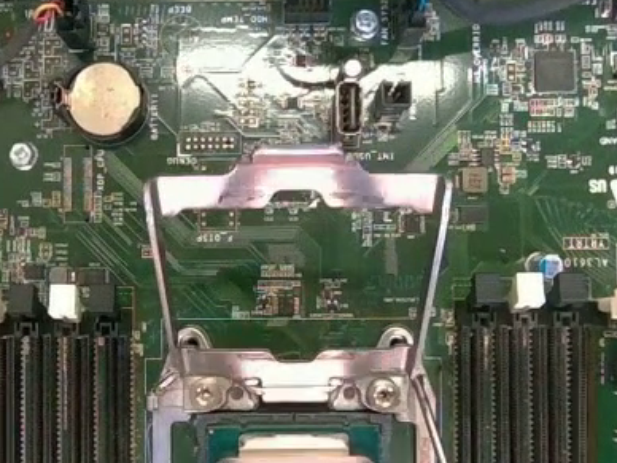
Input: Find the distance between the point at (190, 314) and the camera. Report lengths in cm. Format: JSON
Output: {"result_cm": 16.9}
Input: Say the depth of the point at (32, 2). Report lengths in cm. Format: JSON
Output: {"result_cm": 17.5}
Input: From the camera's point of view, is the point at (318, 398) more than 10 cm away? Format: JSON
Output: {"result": true}
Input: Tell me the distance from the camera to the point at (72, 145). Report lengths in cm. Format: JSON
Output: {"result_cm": 17.1}
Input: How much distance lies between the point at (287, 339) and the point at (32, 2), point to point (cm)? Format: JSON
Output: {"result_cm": 11.8}
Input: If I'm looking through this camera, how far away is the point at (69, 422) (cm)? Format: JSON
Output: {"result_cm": 16.2}
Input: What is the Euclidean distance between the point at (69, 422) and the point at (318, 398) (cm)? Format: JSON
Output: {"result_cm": 6.7}
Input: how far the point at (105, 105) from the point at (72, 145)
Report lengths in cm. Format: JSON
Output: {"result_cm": 1.5}
